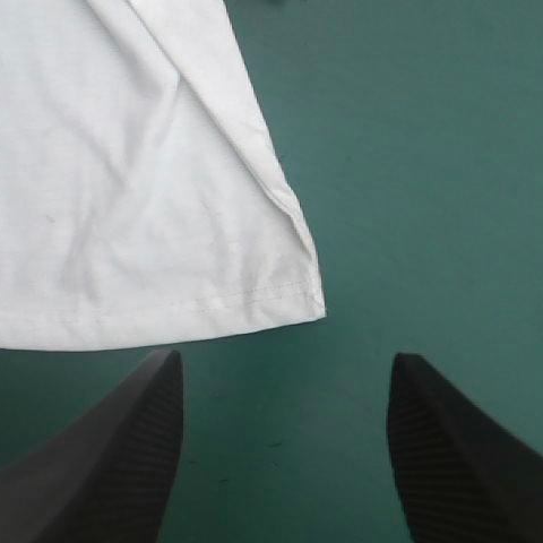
- In order to align with the T-shirt at pixel [91, 203], should the arm translate left or right?
= left
- The T-shirt at pixel [91, 203] — depth? Measure in centimeters. Just the number.
= 29.4
